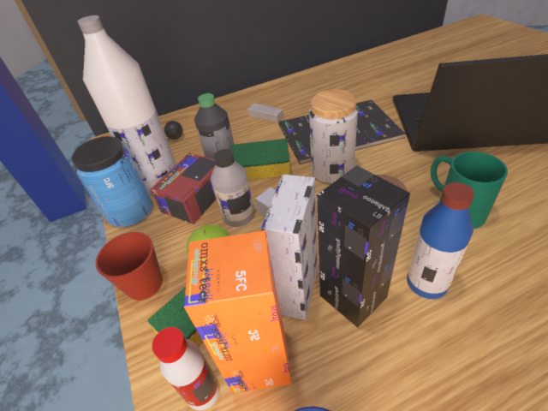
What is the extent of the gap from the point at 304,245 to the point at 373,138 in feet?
1.393

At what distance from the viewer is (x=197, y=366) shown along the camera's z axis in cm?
36.0

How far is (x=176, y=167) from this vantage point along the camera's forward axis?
2.165 ft

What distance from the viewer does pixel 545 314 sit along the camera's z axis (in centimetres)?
45.5

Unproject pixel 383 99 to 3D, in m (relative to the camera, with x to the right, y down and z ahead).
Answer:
(0.265, -0.256, 0.865)

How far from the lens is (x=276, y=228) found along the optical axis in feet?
1.198

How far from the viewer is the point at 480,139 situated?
680 mm

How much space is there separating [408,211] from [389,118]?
273 millimetres

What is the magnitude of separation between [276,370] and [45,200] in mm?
1705

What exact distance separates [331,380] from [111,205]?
439 mm

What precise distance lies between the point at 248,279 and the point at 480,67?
19.62 inches

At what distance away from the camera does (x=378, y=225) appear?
34.1cm

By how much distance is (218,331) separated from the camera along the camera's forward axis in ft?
1.044

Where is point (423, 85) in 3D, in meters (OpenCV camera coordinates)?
(0.374, -0.301, 0.894)

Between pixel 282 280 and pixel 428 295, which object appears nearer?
pixel 282 280

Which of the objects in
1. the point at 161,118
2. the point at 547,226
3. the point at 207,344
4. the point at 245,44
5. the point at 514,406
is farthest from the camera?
the point at 245,44

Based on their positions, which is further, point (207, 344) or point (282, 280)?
point (282, 280)

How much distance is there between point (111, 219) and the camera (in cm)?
63.1

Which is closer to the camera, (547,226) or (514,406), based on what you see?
(514,406)

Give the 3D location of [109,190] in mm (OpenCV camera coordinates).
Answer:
(-269, -24, 581)

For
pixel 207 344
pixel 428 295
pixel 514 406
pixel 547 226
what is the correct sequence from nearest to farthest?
pixel 207 344
pixel 514 406
pixel 428 295
pixel 547 226

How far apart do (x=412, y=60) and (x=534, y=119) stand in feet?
1.473

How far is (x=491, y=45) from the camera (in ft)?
3.308
